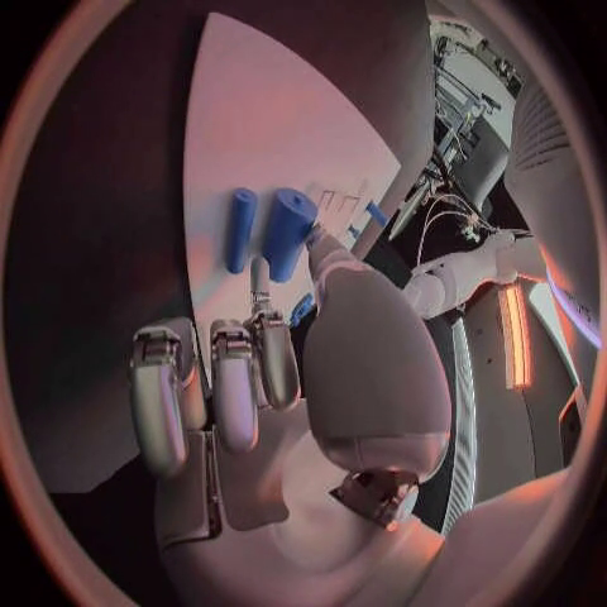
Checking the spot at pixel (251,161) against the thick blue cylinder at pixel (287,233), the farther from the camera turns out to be the thick blue cylinder at pixel (287,233).
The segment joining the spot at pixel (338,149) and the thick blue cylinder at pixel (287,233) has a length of 8.7 cm.
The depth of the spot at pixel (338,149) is 13.0 cm.
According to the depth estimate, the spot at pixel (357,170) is 17.4 cm from the camera.
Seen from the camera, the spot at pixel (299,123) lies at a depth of 8.8 cm.
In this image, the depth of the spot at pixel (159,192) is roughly 6.1 cm.
